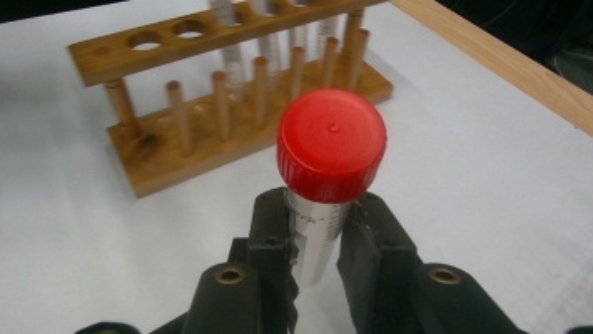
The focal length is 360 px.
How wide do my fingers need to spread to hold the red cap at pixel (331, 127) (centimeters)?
My estimate is 1.9 cm.
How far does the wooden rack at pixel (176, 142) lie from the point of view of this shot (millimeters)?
I'd estimate 275 mm.
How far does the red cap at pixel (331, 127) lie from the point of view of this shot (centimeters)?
I'd estimate 6.5 cm.
